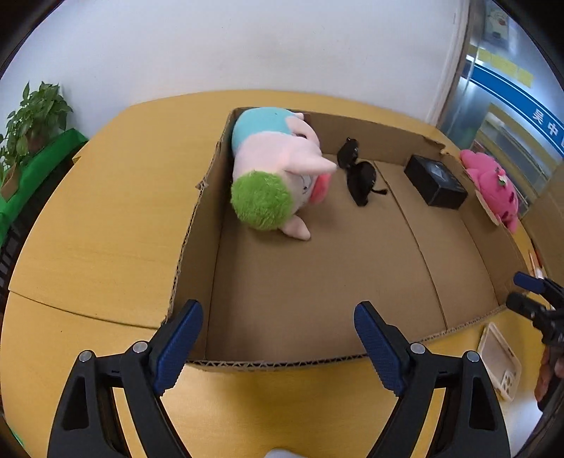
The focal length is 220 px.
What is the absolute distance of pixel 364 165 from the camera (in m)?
0.281

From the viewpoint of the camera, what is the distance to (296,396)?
0.504ft

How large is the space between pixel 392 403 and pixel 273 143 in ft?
0.934

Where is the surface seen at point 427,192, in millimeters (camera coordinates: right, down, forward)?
(263, -90, 311)

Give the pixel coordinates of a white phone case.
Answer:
[499, 359]

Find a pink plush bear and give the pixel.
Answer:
[492, 180]

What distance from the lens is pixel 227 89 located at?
64.0cm

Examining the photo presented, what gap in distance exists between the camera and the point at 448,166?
1.113 ft

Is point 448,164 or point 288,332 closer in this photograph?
point 288,332

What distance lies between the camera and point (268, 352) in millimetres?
172

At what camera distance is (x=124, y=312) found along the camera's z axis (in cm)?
17.8

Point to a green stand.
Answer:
(49, 161)

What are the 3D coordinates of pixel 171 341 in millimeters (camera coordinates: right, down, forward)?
(-43, 39, 73)

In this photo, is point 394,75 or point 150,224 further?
point 394,75

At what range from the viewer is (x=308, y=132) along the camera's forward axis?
0.224 meters

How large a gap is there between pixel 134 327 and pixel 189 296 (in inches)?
4.11

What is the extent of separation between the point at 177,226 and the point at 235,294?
0.119 meters

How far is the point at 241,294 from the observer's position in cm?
20.1

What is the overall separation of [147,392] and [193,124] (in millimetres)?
532

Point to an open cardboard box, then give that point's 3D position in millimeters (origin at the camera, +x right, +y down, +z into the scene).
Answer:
[197,226], at (-61, -13, 157)

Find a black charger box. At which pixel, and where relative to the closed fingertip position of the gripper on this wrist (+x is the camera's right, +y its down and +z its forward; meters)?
[435,181], offset (0.266, -0.138, 0.154)

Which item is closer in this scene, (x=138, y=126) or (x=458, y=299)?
(x=458, y=299)
